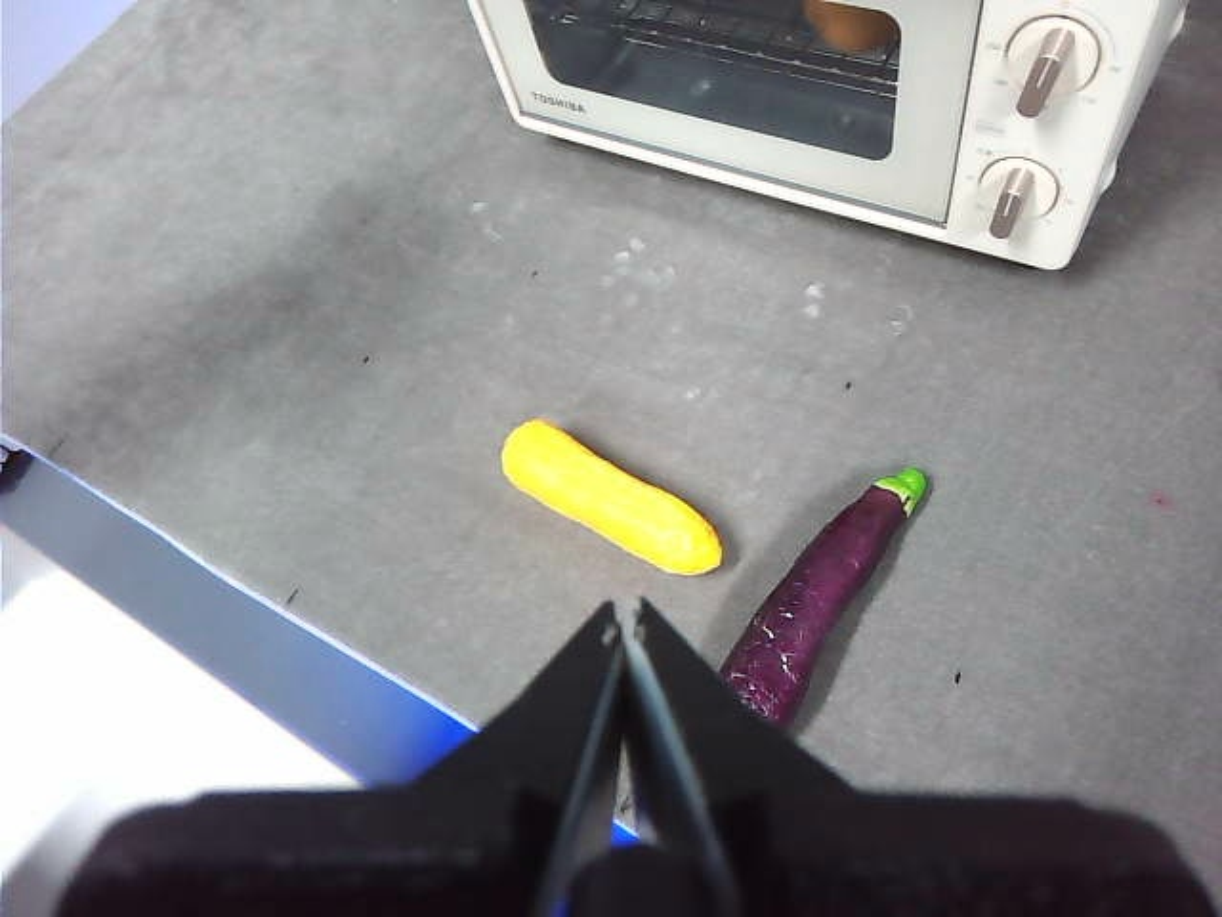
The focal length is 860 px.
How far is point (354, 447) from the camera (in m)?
0.513
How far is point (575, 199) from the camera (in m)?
0.575
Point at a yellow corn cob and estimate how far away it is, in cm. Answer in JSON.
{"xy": [608, 497], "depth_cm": 42.9}
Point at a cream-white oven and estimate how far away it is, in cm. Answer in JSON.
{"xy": [841, 106], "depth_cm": 43.5}
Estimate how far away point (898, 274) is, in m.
0.500
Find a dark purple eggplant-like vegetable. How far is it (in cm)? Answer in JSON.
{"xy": [825, 598], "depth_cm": 38.7}
